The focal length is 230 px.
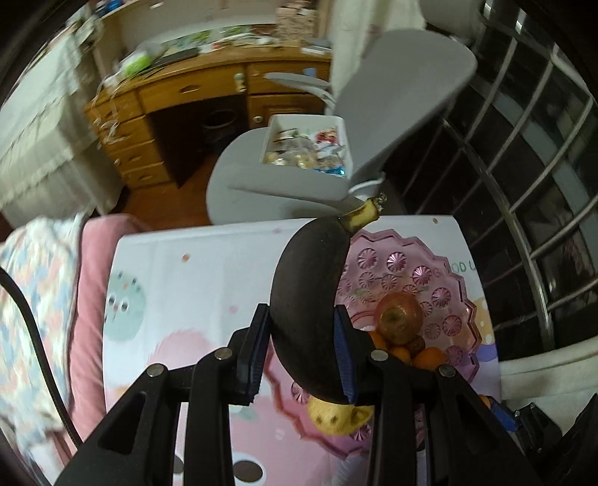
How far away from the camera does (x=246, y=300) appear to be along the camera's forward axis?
0.298m

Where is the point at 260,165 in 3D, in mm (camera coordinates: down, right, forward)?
(-154, -65, 378)

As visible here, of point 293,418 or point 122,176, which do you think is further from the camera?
point 122,176

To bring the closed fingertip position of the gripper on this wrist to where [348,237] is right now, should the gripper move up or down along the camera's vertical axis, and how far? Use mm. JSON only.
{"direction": "up", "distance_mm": 43}

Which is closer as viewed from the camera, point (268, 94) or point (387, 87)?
point (387, 87)

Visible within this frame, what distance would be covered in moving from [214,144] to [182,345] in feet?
4.306

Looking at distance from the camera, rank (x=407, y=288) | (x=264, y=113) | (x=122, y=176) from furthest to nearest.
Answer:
(x=122, y=176)
(x=264, y=113)
(x=407, y=288)

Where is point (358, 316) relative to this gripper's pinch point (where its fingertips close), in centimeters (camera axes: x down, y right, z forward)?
(4.9, 8.0, 16.1)

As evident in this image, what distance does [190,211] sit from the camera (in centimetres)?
113.1

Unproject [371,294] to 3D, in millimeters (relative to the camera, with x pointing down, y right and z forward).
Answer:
(56, 100, 298)

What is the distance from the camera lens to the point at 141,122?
753 mm

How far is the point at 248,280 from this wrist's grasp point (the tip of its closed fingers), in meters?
0.192

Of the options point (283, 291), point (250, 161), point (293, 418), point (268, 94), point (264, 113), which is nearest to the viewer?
point (283, 291)

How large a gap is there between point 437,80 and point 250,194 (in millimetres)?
537

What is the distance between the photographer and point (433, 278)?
0.269 m

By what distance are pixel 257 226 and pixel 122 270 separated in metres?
0.246

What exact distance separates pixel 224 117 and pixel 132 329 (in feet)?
4.553

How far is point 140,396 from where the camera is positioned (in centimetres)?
5.1

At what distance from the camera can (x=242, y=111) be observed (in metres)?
1.223

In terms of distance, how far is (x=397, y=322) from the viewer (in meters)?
0.237

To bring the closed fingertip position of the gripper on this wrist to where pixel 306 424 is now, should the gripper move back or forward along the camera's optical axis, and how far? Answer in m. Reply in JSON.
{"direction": "forward", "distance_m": 0.049}

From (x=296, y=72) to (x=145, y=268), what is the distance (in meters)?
0.857

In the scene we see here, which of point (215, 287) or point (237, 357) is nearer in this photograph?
point (237, 357)

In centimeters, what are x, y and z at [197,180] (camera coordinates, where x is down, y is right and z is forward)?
(-44.1, -60.1, 123.9)

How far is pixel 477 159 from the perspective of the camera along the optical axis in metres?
0.409

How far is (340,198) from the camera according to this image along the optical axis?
0.383 metres

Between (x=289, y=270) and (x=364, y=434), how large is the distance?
219mm
